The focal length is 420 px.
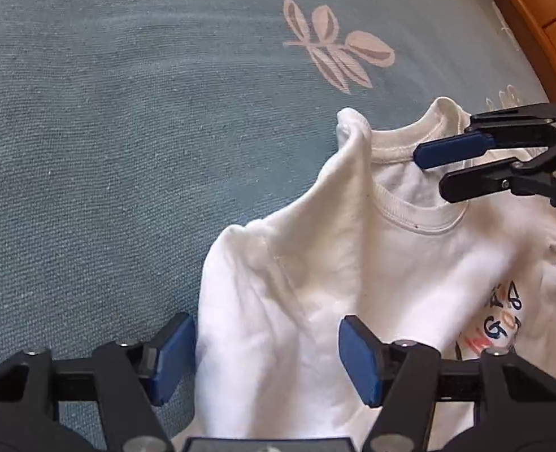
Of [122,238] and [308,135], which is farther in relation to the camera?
[308,135]

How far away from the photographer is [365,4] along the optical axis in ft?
1.069

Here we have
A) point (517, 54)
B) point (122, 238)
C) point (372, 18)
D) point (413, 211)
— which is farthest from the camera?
point (517, 54)

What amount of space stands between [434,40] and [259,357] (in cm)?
39.8

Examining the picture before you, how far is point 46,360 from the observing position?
0.084 m

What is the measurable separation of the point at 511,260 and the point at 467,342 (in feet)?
0.393

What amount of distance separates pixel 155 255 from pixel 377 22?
0.286m

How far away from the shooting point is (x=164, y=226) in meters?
0.160

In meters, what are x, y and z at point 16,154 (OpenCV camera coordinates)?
(-0.093, -0.026, 0.128)

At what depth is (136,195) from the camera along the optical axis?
156 millimetres

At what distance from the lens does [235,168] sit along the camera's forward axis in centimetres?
18.9

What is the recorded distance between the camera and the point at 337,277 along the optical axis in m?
0.188

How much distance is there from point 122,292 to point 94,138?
0.200ft

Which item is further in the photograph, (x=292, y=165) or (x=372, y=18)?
(x=372, y=18)

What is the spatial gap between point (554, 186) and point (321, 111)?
13.9cm

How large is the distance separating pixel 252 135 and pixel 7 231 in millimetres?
122

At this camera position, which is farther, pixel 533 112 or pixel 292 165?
pixel 533 112

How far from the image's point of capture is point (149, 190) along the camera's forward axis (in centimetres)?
16.0

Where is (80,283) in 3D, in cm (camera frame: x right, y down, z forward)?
(-6.7, 2.0, 13.1)

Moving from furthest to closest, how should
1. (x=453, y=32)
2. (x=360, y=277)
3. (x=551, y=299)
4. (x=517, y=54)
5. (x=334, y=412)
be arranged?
1. (x=517, y=54)
2. (x=453, y=32)
3. (x=551, y=299)
4. (x=360, y=277)
5. (x=334, y=412)

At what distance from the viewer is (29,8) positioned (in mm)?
145

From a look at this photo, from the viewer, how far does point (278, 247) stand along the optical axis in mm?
177

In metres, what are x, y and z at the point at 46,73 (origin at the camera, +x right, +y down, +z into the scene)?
(-0.094, -0.062, 0.144)
